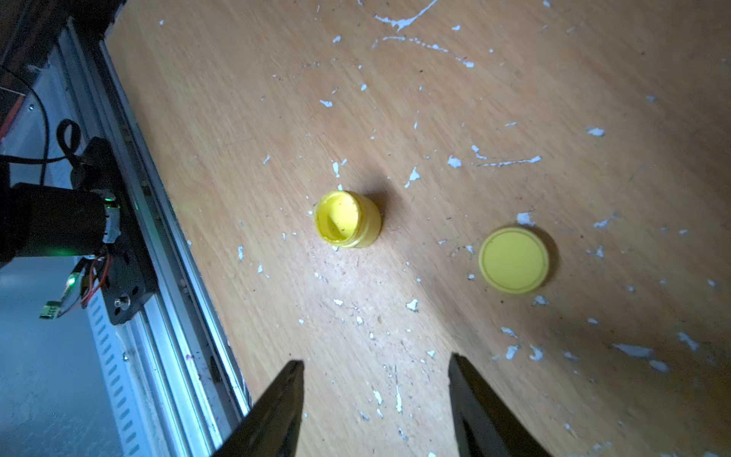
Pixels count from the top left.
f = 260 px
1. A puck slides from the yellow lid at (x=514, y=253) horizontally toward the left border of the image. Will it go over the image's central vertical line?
yes
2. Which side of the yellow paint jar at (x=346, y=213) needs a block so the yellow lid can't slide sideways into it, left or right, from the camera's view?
right
